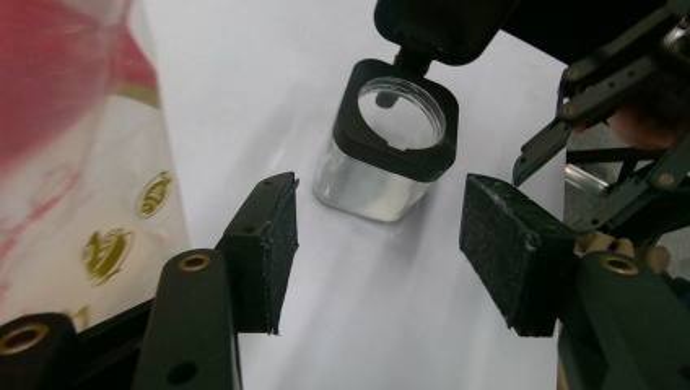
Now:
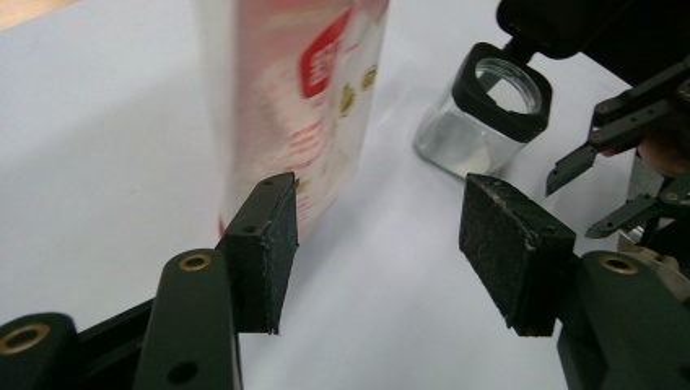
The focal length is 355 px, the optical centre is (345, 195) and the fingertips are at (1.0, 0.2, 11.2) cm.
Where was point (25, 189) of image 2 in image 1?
out of view
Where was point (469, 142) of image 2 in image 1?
[371, 185]
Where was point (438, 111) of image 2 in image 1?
[328, 153]
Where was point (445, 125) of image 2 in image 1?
[341, 169]
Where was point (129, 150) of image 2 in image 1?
out of view
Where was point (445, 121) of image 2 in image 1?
[336, 166]
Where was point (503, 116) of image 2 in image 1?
[399, 157]
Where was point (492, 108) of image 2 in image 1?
[383, 150]
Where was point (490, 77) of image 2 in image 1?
[385, 97]
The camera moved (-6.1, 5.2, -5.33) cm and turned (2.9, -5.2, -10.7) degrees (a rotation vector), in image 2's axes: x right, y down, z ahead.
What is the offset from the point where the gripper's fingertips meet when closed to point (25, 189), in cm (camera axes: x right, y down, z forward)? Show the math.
In image 1: out of view, so can't triangulate
Depth ≈ 21.4 cm
Right of the camera ≈ -19.5 cm
Down from the camera ≈ -0.4 cm
Offset = (right, down, depth) − fingertips = (-19.5, -0.4, 21.4) − (1.0, 0.2, 11.2) = (-20.5, -0.6, 10.2) cm
Between the fingers? no
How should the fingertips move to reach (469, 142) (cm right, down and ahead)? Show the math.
In image 1: (371, 185)
Lens distortion: small
Without the rotation = (371, 185) rotated by (-2.9, 5.2, 10.7) degrees = (403, 211)
Shift in y = 211 − 142 = 69 px
Pixels from centre = 211 − 195 = 16 px
Depth = (focal length × move down − pixels from centre × move ahead) / shift = (355 × 5.2 − 16 × (-5.33)) / 69 = (1846 − (-85.28)) / 69 = 1931.28 / 69 = 28.0 cm
Right of the camera = (x − centre x) × depth / focal length = (469 − 345) × 28.0 / 355 = 9.8 cm
Down from the camera = (y − centre y) × depth / focal length = (142 − 195) × 28.0 / 355 = -4.2 cm
Offset = (right, down, depth) − fingertips = (9.8, -4.2, 28.0) − (1.0, 0.2, 11.2) = (8.8, -4.4, 16.8) cm
Between the fingers? no
